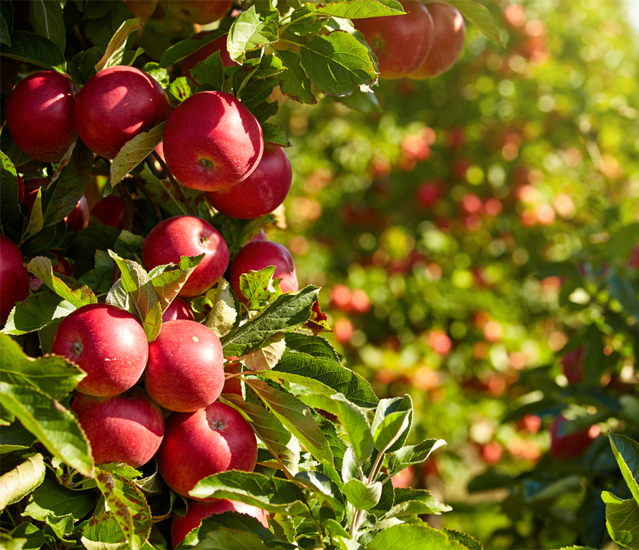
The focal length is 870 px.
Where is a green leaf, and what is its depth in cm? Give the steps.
Pixel: (323, 378)
Endpoints: (258, 372), (376, 397)
Size in pixels = √((376 − 258)² + (397 − 372)²) = 121 px
True size ≈ 9.2 cm
Depth = focal length × true size / size in pixels = 870 × 9.2 / 121 = 66.1 cm
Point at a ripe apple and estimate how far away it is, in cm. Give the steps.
Pixel: (205, 446)
Endpoints: (159, 467), (249, 425)
Size in pixels = √((249 − 159)² + (467 − 425)²) = 99 px
True size ≈ 7.2 cm
Depth = focal length × true size / size in pixels = 870 × 7.2 / 99 = 63.3 cm
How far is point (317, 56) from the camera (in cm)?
70.2
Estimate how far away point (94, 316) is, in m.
0.583
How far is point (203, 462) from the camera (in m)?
0.615
